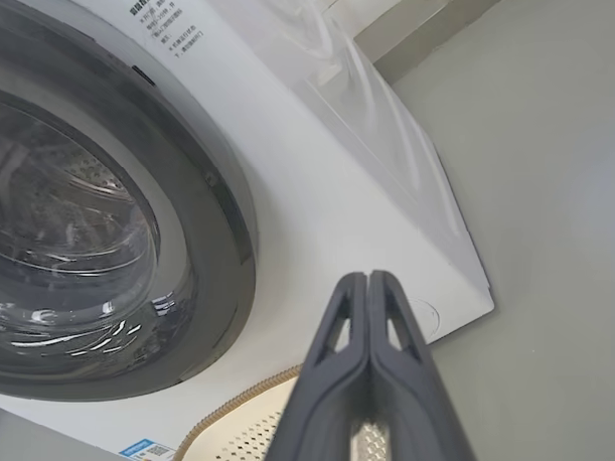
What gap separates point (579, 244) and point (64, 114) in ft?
1.745

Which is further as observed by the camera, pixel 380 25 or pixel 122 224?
pixel 380 25

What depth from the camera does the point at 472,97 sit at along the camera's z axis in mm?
876

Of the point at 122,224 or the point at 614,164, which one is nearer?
the point at 122,224

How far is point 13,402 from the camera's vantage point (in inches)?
25.28

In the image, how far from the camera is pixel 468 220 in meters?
0.696

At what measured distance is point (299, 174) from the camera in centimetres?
42.8

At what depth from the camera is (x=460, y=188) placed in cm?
74.7

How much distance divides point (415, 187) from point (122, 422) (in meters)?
0.490

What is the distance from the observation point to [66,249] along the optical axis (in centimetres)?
52.2

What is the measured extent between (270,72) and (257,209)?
0.432 feet

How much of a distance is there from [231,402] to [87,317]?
0.634ft

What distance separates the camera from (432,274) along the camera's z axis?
0.512 m

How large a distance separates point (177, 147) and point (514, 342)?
41.3cm

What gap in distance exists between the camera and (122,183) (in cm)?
41.8

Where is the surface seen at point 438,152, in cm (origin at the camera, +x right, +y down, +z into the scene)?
(22.9, -13.5, 84.6)

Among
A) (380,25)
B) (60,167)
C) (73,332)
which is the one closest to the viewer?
(60,167)

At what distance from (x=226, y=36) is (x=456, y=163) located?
534 millimetres

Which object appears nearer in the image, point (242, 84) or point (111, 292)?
point (242, 84)

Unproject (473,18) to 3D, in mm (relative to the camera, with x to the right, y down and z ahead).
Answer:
(362, -462, 1033)

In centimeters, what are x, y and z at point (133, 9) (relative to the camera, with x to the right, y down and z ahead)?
(-11.9, -15.1, 34.0)

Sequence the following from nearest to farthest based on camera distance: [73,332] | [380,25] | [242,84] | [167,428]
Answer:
[242,84] < [73,332] < [167,428] < [380,25]

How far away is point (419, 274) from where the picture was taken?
1.679 feet
